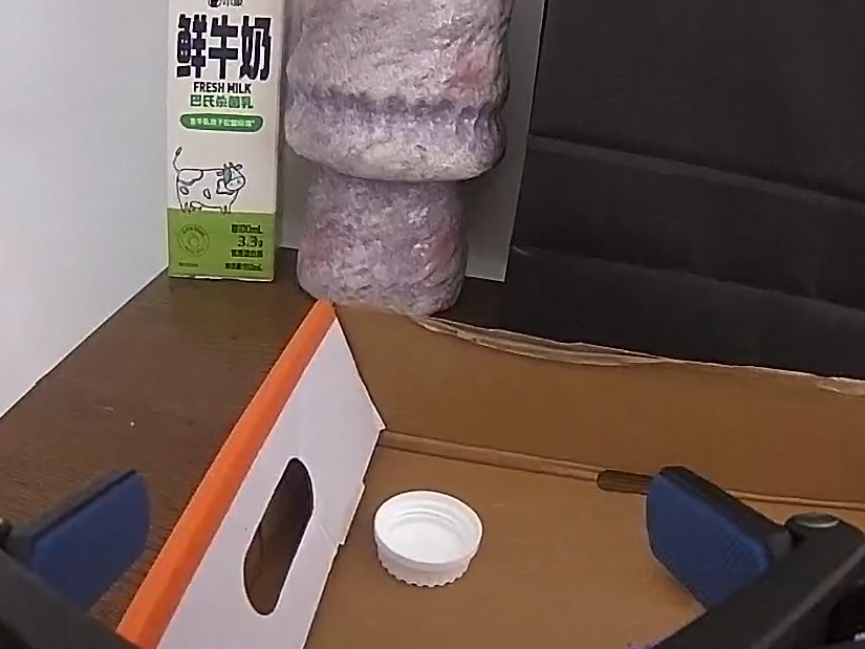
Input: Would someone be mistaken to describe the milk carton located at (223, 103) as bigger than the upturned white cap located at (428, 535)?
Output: no
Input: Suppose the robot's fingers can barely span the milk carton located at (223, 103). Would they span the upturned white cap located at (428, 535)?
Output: yes
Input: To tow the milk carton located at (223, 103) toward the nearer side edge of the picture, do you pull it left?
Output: yes
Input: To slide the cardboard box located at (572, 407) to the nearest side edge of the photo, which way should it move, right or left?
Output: right
